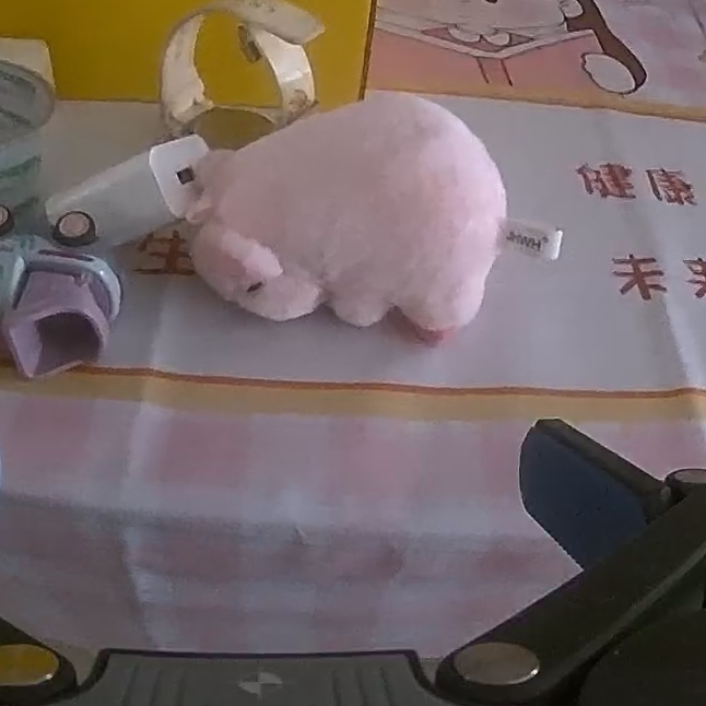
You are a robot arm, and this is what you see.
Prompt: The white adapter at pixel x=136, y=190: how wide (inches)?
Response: About 1.1 in.

